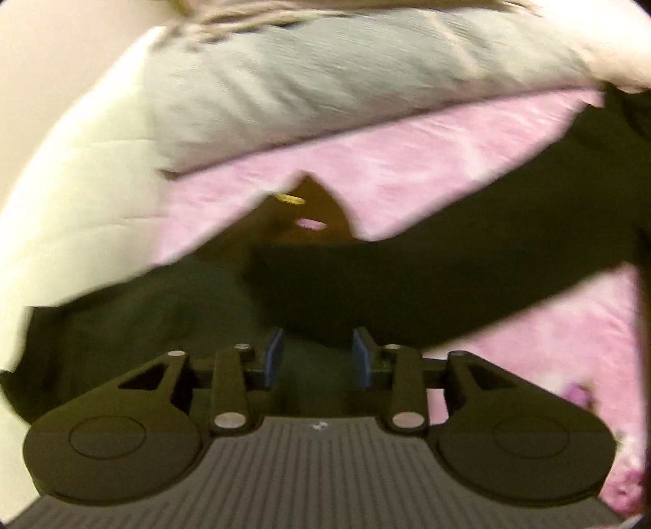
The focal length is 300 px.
Please report how much more distance separates the camera from pixel (129, 333) than from pixel (256, 382).
Around 18.4 centimetres
Which is more close to camera, pixel (430, 191) or pixel (96, 375)?
Pixel (96, 375)
Measure how far pixel (430, 191) and pixel (378, 66) are from each other.
Around 21.1 centimetres
Is pixel (259, 371) set back farther from the camera than pixel (378, 66)? (yes/no)
No
For this image, determine the depth of pixel (90, 248).
Around 35.2 centimetres
